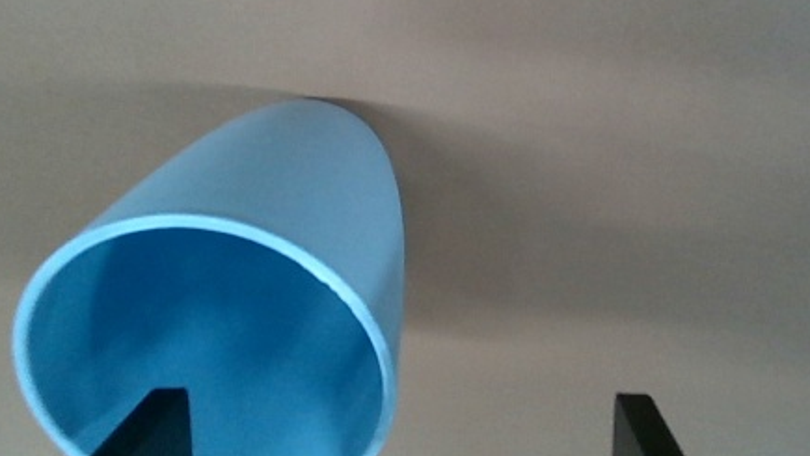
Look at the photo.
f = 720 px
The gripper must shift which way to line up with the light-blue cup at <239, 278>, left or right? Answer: left
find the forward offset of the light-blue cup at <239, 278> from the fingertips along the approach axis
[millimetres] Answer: 60 mm
